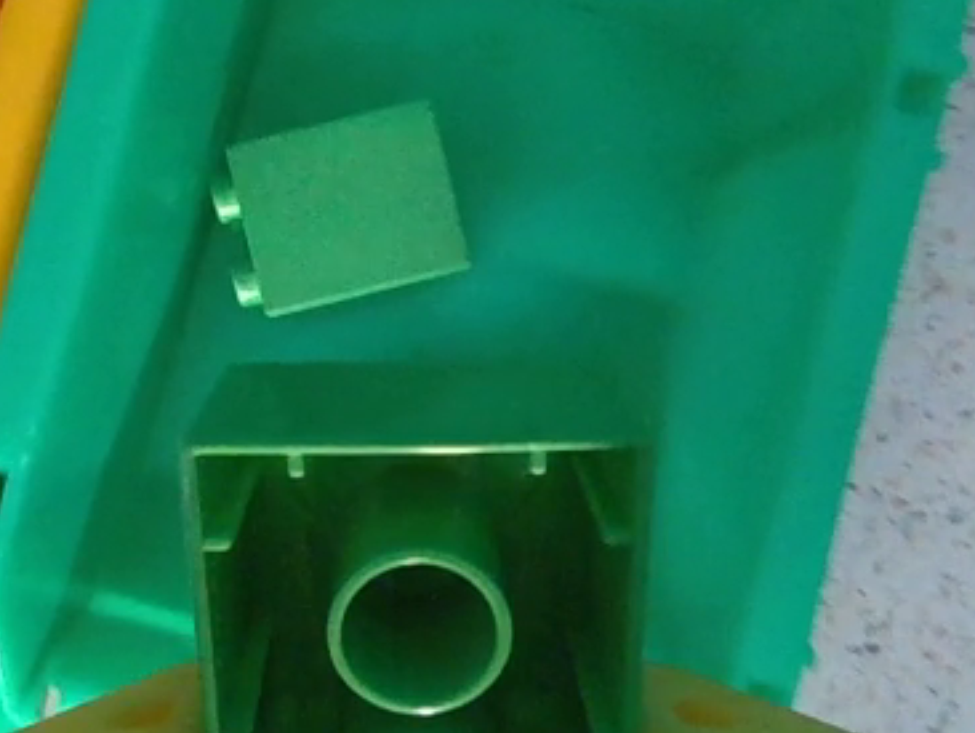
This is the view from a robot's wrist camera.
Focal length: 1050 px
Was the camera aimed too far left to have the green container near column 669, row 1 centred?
yes
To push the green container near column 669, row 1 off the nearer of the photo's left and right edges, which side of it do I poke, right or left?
left
